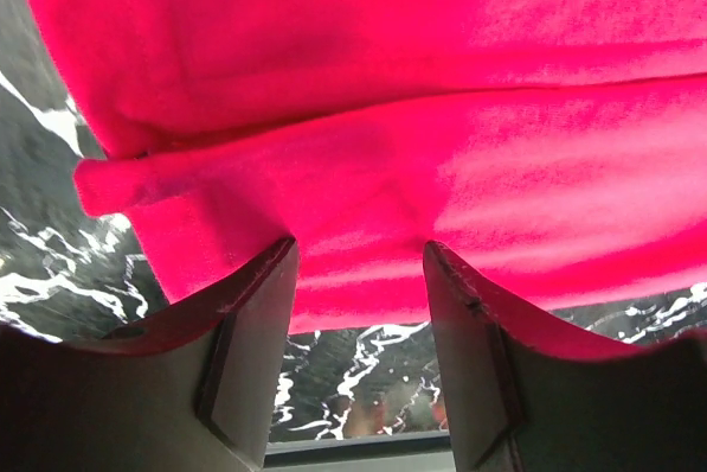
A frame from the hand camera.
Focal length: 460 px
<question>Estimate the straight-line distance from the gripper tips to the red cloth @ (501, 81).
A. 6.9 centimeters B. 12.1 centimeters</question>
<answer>A. 6.9 centimeters</answer>
